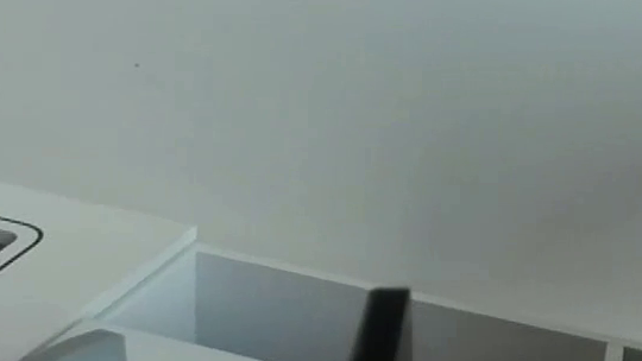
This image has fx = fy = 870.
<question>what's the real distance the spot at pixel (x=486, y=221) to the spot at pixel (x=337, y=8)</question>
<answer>approx. 15.3 centimeters</answer>
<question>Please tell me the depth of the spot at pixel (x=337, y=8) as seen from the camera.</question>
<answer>approx. 51.4 centimeters</answer>
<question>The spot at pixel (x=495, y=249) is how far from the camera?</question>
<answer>approx. 52.4 centimeters</answer>
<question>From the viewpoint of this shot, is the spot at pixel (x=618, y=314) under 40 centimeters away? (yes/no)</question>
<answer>no</answer>
